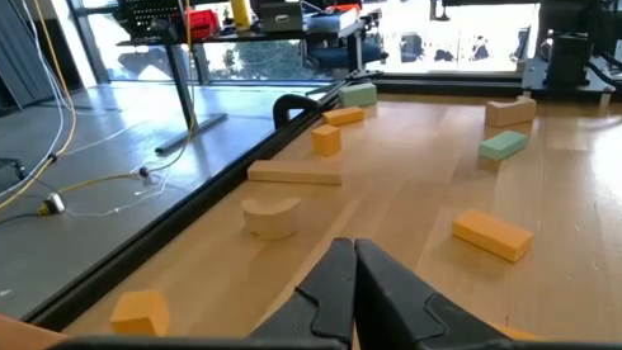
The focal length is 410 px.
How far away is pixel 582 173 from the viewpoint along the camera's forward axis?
1.485 feet

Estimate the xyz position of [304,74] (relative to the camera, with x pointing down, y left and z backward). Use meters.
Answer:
(-0.991, 0.070, -4.088)

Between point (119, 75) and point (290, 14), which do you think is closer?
point (290, 14)

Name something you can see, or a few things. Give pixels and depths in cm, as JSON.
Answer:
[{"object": "table", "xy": [381, 198], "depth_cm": 44.9}]

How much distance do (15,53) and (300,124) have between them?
518.3 centimetres

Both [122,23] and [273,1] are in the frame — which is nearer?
[273,1]

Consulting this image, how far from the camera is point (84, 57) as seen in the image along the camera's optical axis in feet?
16.055

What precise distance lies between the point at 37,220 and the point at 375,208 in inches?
96.11

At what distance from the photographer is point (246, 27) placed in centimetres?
246.1

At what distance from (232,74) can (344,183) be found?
4.126 metres

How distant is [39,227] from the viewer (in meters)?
2.177

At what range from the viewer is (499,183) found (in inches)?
17.84

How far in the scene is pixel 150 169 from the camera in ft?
9.032

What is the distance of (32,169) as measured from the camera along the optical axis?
295.3 centimetres

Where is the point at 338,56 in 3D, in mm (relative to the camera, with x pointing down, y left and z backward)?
(-811, -186, -2840)

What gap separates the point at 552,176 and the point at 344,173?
0.236m

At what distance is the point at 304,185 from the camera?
19.50 inches
